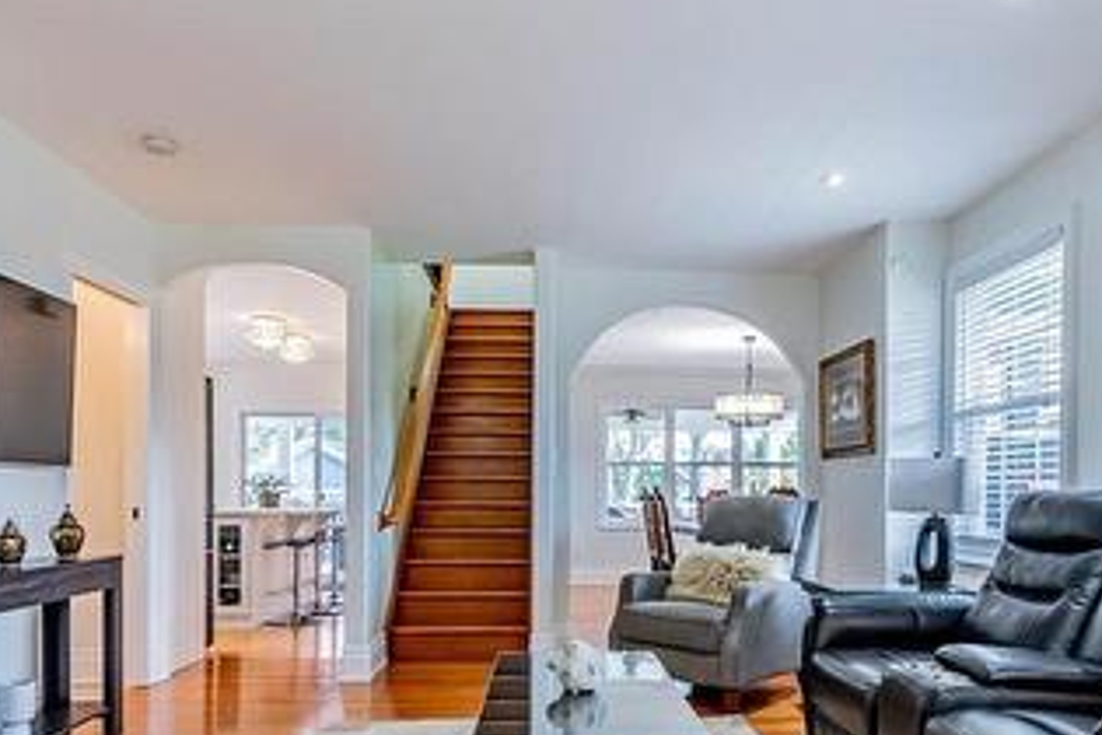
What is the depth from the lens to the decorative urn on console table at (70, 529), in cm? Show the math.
Edges: (68, 506), (68, 560)
Physical size across the line of sight ~ 22.6 cm
Size in the image = 560 - 506 = 54 px
Focal length ~ 890 px
Depth = focal length * physical size / size in the image = 890 * 22.6 / 54 = 372.5 cm
